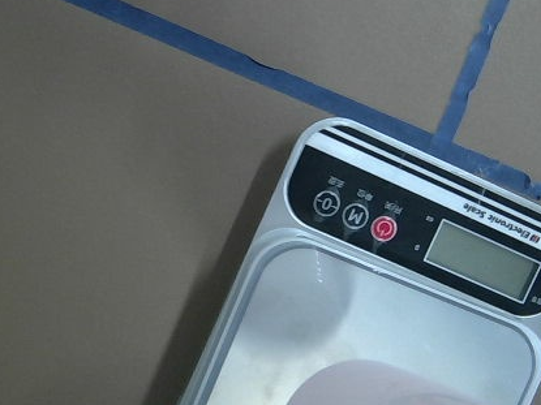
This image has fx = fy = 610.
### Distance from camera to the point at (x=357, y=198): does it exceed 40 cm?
No.

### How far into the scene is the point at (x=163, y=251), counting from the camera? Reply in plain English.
It's roughly 28.2 cm from the lens.

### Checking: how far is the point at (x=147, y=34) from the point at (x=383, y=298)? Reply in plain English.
Around 15.8 cm.

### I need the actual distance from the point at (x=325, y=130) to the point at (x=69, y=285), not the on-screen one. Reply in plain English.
~13.7 cm

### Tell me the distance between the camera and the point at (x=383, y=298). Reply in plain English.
The depth is 27.0 cm.

